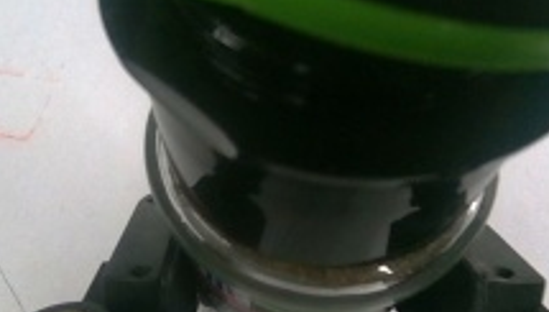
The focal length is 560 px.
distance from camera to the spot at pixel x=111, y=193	0.150 m
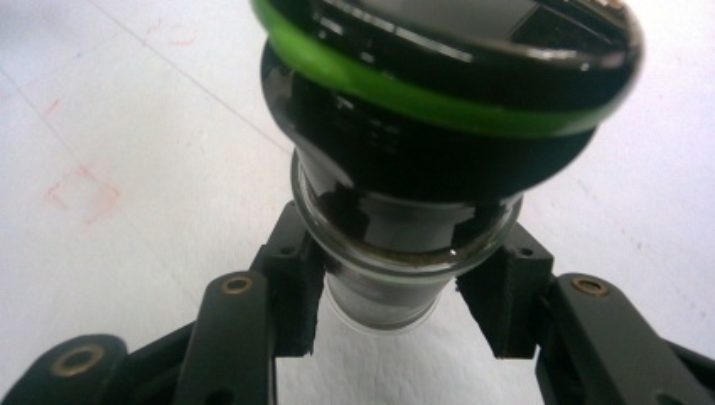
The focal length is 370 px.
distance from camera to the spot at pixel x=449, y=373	0.155 m
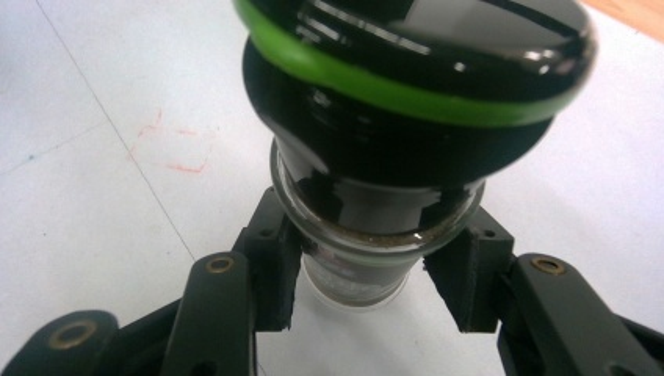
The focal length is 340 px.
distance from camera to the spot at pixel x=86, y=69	0.206 m
